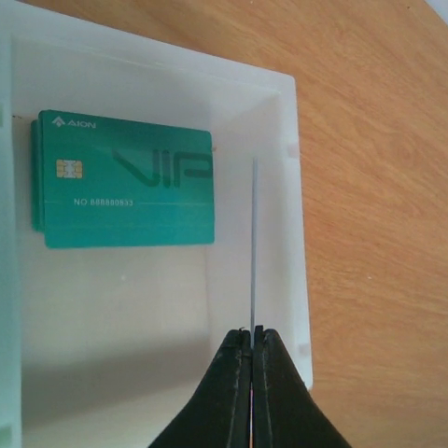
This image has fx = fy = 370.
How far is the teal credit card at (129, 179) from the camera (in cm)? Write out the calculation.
Actual size ≈ 8.9 cm
Edge pixels: (33, 179), (213, 179)
Size in the image = 213 − 33 = 180 px
Depth = focal length × actual size ÷ size in the image = 370 × 8.9 ÷ 180 = 18.3 cm
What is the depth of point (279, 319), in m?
0.164
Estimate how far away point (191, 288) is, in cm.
21.4
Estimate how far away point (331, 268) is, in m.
0.283
